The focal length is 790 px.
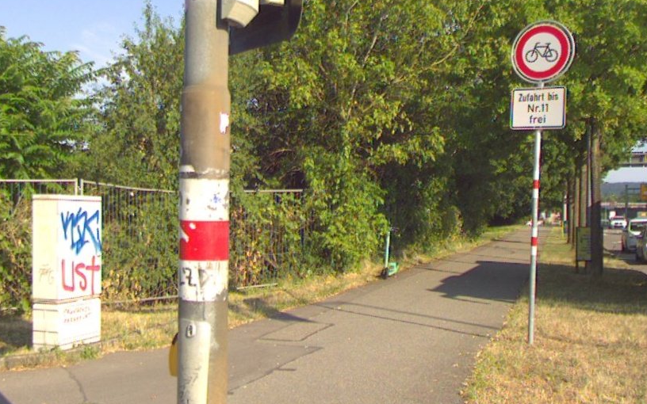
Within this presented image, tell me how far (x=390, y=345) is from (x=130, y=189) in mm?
5593

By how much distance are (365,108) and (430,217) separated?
947 centimetres

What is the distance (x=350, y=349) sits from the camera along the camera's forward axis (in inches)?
331

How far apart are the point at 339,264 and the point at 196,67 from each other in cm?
536

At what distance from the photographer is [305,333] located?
9.45 meters

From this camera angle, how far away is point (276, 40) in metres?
3.25

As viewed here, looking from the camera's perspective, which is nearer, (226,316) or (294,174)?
(226,316)

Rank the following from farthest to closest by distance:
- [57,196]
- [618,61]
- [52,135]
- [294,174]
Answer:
[294,174] → [618,61] → [52,135] → [57,196]

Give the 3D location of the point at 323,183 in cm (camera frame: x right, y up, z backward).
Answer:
(-6, 41, -1800)

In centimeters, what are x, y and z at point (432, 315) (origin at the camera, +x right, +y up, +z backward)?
(150, -154, -1129)

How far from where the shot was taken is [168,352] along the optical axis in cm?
773

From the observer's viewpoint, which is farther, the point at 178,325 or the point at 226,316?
the point at 226,316

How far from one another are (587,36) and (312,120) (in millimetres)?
6086

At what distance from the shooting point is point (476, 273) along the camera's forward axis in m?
19.7

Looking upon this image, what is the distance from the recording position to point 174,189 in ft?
44.1

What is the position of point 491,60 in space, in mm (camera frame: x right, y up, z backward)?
(3079, 2526, -15266)

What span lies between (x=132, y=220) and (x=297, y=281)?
3.24 m

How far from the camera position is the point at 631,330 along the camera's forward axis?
33.4 feet

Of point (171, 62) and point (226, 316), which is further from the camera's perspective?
point (171, 62)

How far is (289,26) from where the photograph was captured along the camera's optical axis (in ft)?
10.5

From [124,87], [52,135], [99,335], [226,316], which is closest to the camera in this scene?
[99,335]

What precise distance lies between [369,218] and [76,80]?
327 inches

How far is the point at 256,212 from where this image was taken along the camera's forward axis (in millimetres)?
15982
